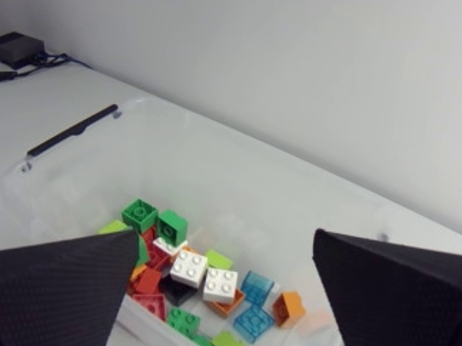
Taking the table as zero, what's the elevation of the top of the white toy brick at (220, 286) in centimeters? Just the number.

5

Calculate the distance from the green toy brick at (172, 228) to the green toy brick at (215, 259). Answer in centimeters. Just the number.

6

